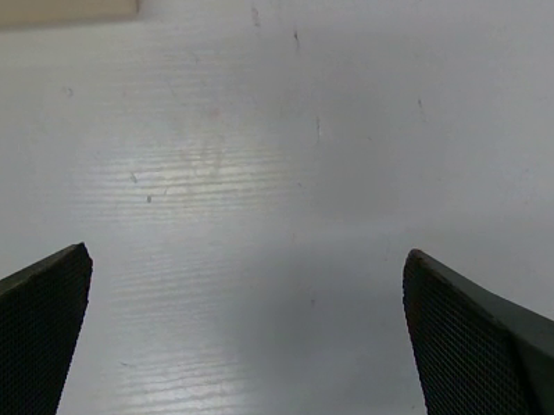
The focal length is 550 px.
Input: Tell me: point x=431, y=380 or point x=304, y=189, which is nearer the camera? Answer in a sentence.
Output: Between point x=304, y=189 and point x=431, y=380, the nearer to the camera turns out to be point x=431, y=380.
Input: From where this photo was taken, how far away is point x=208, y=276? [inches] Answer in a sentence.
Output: The z-distance from the camera to point x=208, y=276 is 12.9in.
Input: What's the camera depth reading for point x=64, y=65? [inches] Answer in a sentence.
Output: The picture puts point x=64, y=65 at a depth of 12.8in.
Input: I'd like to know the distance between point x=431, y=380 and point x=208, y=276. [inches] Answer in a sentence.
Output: A string stretched from point x=431, y=380 to point x=208, y=276 would measure 8.5in.
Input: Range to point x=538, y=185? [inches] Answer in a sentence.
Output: The depth of point x=538, y=185 is 13.1in.
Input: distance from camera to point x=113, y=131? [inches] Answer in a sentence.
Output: The distance from the camera to point x=113, y=131 is 12.9in.
